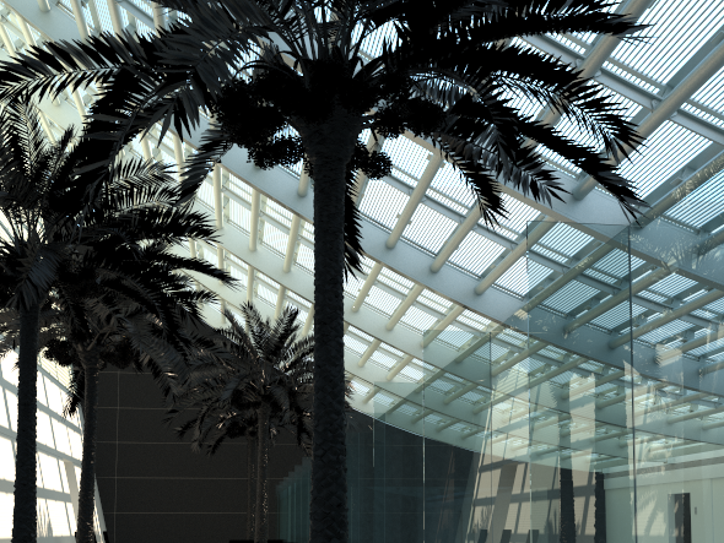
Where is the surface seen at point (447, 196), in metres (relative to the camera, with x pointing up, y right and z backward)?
(1.21, 1.42, -17.92)

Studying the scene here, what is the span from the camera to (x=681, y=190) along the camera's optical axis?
4.55 meters

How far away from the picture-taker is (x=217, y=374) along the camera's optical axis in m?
26.8

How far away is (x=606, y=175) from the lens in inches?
347

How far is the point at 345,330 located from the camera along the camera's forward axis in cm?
2891

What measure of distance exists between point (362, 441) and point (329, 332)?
5.25 metres

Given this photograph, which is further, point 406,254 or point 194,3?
point 406,254

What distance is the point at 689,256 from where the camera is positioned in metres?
4.43

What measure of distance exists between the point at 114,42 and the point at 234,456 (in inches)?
1199

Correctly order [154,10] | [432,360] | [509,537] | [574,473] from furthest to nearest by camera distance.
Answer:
[154,10] > [432,360] > [509,537] > [574,473]

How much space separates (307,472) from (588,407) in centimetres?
1705

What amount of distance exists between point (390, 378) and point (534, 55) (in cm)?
2368

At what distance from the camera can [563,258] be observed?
508 cm

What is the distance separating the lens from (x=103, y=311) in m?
16.0

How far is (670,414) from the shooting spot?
4.51m

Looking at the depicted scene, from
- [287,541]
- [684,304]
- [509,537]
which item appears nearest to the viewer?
[684,304]

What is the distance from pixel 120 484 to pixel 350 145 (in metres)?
30.8

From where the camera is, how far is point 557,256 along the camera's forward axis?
5.08 meters

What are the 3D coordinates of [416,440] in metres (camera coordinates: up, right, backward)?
(-1.68, 0.54, -10.49)

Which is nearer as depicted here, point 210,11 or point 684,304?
point 684,304

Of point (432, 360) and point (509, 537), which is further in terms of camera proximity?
point (432, 360)

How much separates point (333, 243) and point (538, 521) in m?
4.06

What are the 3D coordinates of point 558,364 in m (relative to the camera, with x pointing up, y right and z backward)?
(-0.44, 0.92, -4.96)
